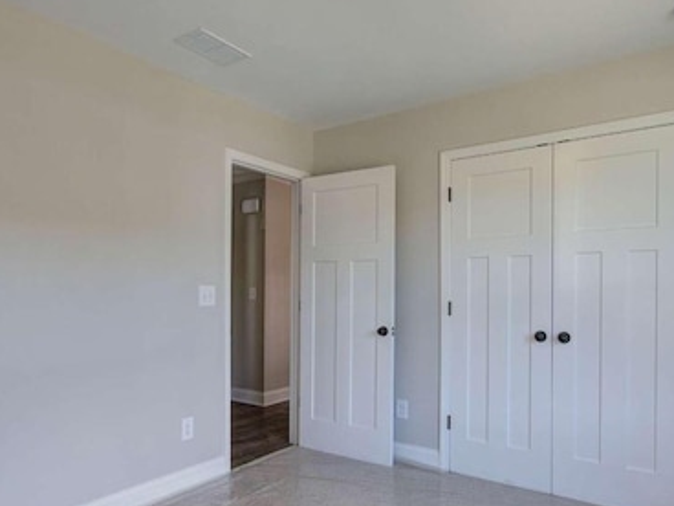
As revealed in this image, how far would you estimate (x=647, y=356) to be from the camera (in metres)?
2.69

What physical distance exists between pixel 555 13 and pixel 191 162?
78.9 inches

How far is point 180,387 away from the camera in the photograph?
2.80 meters

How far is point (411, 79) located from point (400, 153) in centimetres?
60

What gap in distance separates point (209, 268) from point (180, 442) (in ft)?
3.50

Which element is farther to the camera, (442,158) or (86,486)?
(442,158)

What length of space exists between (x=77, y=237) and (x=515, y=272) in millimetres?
2458

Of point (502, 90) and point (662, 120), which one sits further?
point (502, 90)

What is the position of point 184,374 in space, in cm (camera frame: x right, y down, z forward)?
(-92, 73, 283)

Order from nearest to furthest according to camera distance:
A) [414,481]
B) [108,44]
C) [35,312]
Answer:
[35,312]
[108,44]
[414,481]

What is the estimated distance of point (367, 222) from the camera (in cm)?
354

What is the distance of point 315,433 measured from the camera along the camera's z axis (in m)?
3.60

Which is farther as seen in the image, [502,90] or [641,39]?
[502,90]

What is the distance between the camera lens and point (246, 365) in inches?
204

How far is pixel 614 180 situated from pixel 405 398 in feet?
6.00

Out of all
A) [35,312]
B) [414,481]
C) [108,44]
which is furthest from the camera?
[414,481]

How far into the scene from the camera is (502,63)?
2898 mm

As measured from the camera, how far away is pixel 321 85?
313 cm

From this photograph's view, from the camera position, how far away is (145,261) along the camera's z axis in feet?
8.71

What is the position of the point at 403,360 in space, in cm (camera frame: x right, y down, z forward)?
(45, 76, 345)

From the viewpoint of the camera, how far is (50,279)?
7.24 feet

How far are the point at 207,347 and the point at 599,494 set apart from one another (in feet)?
7.83

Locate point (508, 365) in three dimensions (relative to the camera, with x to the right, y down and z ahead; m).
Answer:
(1.03, 0.70, 3.06)
